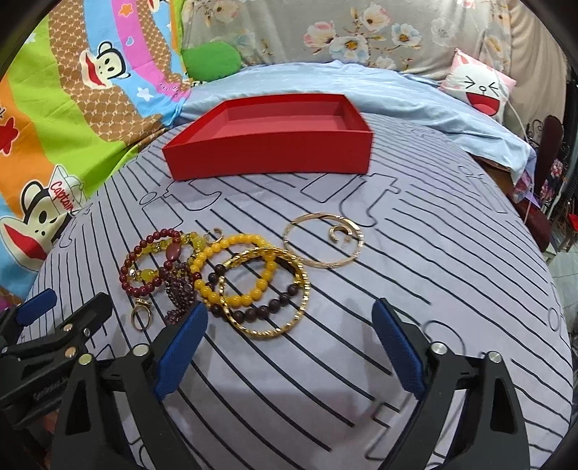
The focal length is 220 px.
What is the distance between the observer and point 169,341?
0.075 m

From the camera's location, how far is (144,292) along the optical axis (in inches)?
5.61

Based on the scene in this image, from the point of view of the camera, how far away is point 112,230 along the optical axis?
0.667 feet

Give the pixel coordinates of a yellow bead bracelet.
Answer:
[235, 268]

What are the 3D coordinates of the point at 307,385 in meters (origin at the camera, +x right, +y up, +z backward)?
(0.009, -0.078, -0.104)

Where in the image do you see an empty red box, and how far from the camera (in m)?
(271, 145), 0.208 m

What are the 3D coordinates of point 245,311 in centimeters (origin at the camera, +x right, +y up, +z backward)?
(-2.9, -4.4, -13.8)

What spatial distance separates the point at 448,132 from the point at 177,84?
34.48 inches

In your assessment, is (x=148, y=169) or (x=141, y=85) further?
(x=141, y=85)

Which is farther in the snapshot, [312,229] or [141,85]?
[141,85]

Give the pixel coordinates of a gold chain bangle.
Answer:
(289, 286)

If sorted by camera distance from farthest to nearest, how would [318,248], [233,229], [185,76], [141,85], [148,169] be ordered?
1. [185,76]
2. [141,85]
3. [148,169]
4. [233,229]
5. [318,248]

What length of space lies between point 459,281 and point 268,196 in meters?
0.187

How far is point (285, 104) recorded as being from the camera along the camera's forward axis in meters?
0.366

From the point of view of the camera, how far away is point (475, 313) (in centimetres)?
11.5

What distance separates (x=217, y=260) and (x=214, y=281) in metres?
0.022

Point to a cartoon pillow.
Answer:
(480, 86)

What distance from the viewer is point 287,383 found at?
10.6cm

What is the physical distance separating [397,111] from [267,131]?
1.175ft

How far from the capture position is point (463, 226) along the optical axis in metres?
0.172

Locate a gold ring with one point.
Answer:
[141, 318]

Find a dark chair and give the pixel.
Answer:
(549,145)

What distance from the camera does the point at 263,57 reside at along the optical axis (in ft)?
3.102
